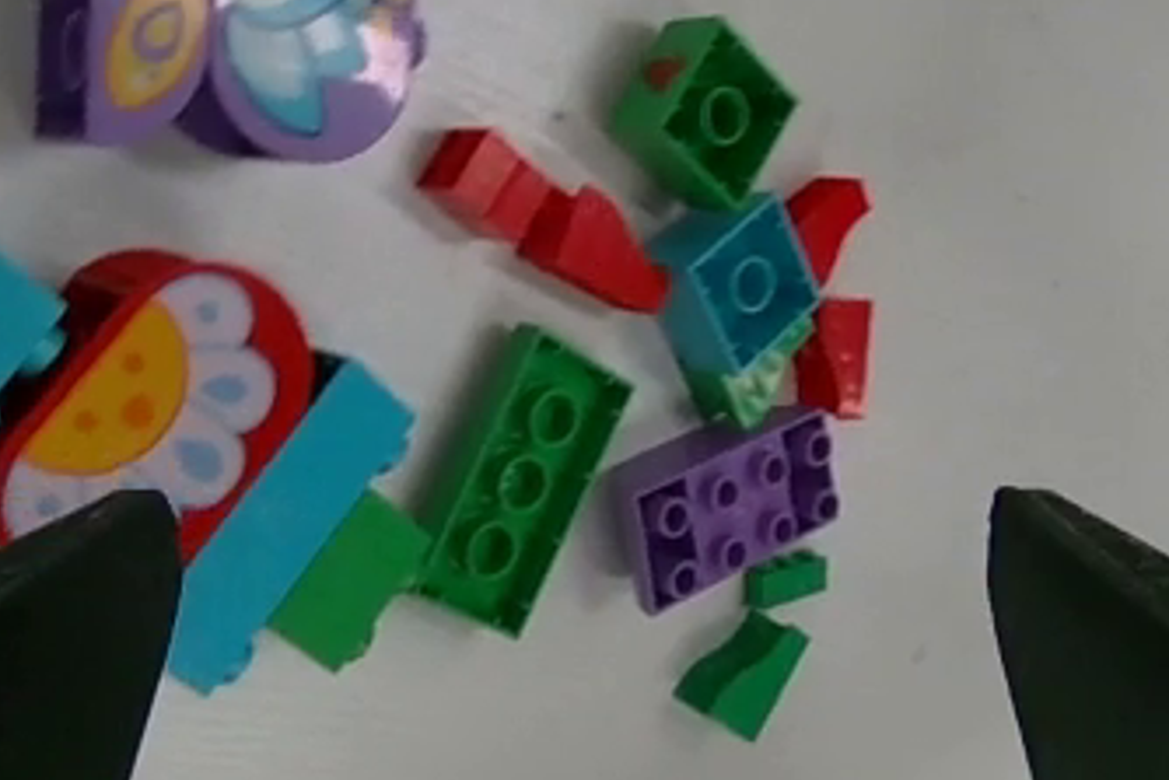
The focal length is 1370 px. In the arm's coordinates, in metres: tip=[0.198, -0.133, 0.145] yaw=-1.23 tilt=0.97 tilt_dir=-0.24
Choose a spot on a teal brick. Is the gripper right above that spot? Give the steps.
Teal brick: pixel (740, 285)
Spot straight below the gripper: (202, 406)
Error right in the picture ≈ 0.138 m
Error up in the picture ≈ 0.013 m
Picture right, in the arm's axes = (cos(yaw), sin(yaw)) = (cos(-1.23), sin(-1.23)) = (0.334, -0.942)
Picture up, in the arm's axes = (-sin(yaw), cos(yaw)) = (0.942, 0.334)
Move = error right * picture right + error up * picture up = 0.138 * (0.334, -0.942) + 0.013 * (0.942, 0.334) = (0.058, -0.126) m
Goal = tip + move = (0.198, -0.133) + (0.058, -0.126) = (0.256, -0.259) m
Distance to move = sqrt(0.058^2 + (-0.126)^2) = 0.139 m
Lined up (within 0.02 m)? 0.139 >= 0.02, so no
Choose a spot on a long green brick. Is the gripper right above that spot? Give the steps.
Long green brick: pixel (519, 480)
Spot straight below the gripper: (202, 406)
Error right in the picture ≈ 0.081 m
Error up in the picture ≈ -0.028 m
Picture right, in the arm's axes = (cos(yaw), sin(yaw)) = (cos(-1.23), sin(-1.23)) = (0.334, -0.942)
Picture up, in the arm's axes = (-sin(yaw), cos(yaw)) = (0.942, 0.334)
Move = error right * picture right + error up * picture up = 0.081 * (0.334, -0.942) + (-0.028) * (0.942, 0.334) = (0.001, -0.086) m
Goal = tip + move = (0.198, -0.133) + (0.001, -0.086) = (0.199, -0.219) m
Distance to move = sqrt(0.001^2 + (-0.086)^2) = 0.086 m
Lined up (within 0.02 m)? 0.086 >= 0.02, so no
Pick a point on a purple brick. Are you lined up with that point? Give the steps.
Purple brick: pixel (729, 508)
Spot straight below the gripper: (202, 406)
Error right in the picture ≈ 0.131 m
Error up in the picture ≈ -0.039 m
Picture right, in the arm's axes = (cos(yaw), sin(yaw)) = (cos(-1.23), sin(-1.23)) = (0.334, -0.942)
Picture up, in the arm's axes = (-sin(yaw), cos(yaw)) = (0.942, 0.334)
Move = error right * picture right + error up * picture up = 0.131 * (0.334, -0.942) + (-0.039) * (0.942, 0.334) = (0.007, -0.136) m
Goal = tip + move = (0.198, -0.133) + (0.007, -0.136) = (0.205, -0.269) m
Distance to move = sqrt(0.007^2 + (-0.136)^2) = 0.136 m
Lined up (within 0.02 m)? 0.136 >= 0.02, so no
